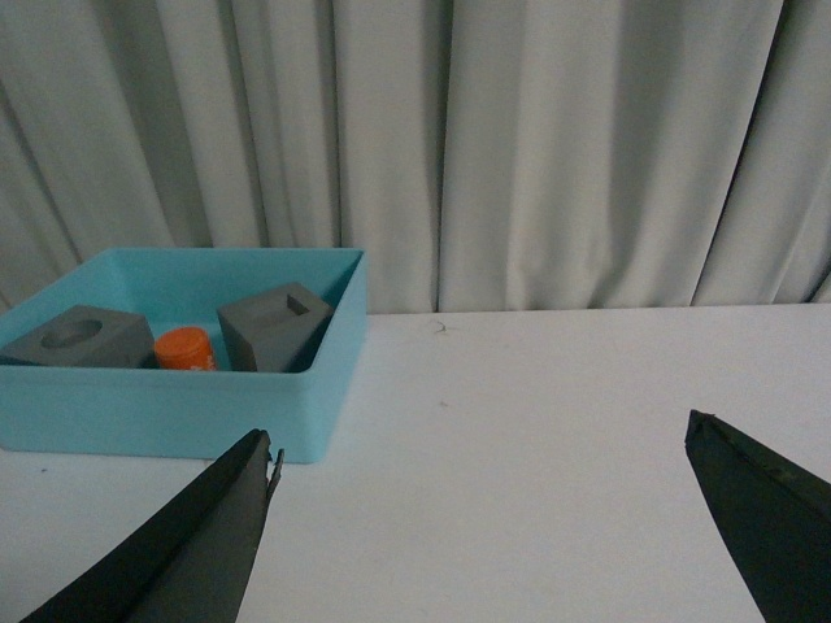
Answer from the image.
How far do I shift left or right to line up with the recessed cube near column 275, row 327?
Lining my fingers up with the recessed cube near column 275, row 327 takes a sideways move of 14.0 centimeters to the left.
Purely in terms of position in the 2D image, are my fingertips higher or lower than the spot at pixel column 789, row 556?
The fingertips are higher in the 2D image.
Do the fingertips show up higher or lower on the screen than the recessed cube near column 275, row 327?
The fingertips are lower in the 2D image.
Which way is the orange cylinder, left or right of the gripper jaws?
To grasp the orange cylinder, the jaws have to slide left.
